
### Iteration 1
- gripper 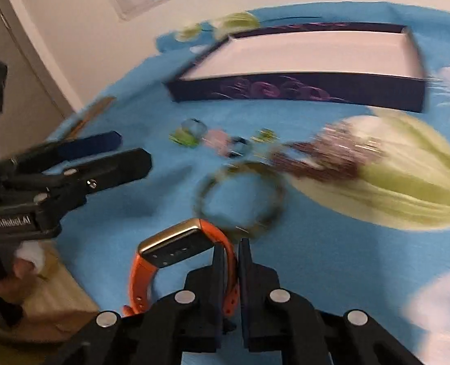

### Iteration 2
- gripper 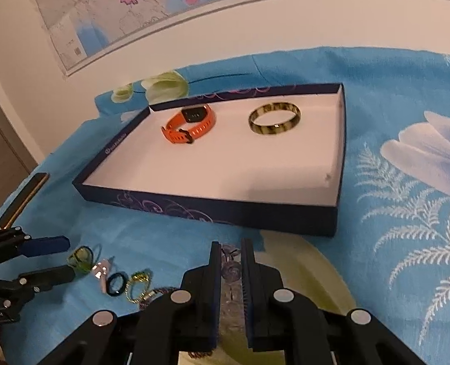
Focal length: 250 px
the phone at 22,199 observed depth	36.7 cm
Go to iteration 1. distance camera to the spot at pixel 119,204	21.1 cm
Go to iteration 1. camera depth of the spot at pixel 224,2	45.6 cm
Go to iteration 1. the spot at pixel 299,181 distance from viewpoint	16.0 cm
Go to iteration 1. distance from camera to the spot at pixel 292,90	21.9 cm
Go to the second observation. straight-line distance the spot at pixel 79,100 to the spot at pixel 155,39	40.3 cm
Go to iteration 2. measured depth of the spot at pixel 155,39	42.9 cm
